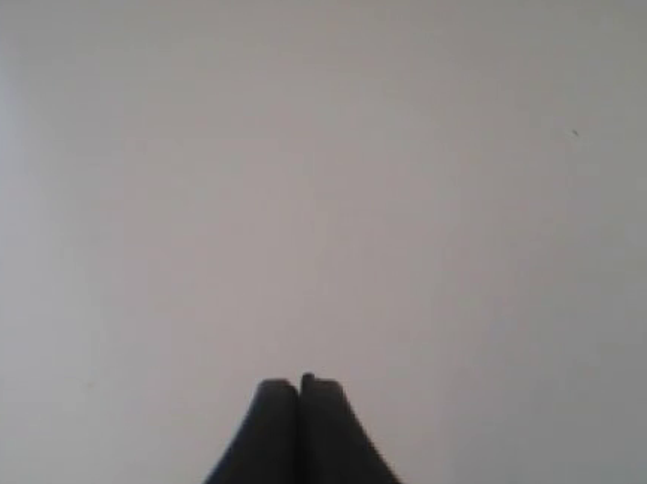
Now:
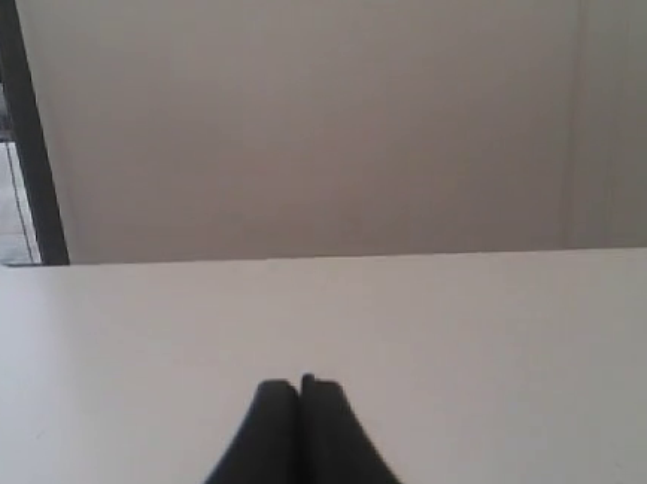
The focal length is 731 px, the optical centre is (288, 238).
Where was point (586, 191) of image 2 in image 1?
out of view
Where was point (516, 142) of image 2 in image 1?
out of view
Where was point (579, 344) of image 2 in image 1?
[550, 2]
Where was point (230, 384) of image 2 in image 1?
[169, 56]
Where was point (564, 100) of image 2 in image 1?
out of view
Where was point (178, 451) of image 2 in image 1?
[115, 122]
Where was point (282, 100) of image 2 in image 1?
out of view
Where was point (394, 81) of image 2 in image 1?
out of view
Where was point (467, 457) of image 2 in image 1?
[423, 116]
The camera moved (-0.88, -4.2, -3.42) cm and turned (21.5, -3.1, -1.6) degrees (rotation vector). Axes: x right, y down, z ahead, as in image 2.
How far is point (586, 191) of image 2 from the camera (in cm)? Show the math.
Match in image 1: out of view, so can't triangulate
Depth ≈ 79.7 cm
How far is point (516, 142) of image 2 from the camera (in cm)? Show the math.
Match in image 1: out of view, so can't triangulate
Depth ≈ 77.8 cm
